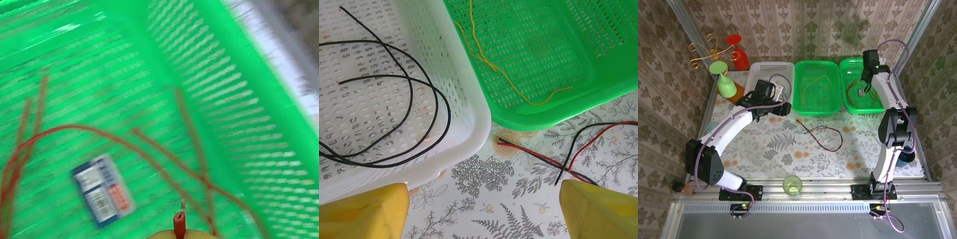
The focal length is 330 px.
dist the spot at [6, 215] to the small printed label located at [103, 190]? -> Roughly 77 mm.
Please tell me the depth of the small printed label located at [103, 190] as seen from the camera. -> Roughly 272 mm.
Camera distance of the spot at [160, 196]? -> Roughly 275 mm.
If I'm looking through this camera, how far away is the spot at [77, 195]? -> Roughly 271 mm.
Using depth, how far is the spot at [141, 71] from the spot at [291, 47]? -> Roughly 202 mm.
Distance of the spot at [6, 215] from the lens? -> Roughly 261 mm.
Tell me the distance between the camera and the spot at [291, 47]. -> Roughly 394 mm.
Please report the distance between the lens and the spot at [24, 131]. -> Roughly 283 mm.
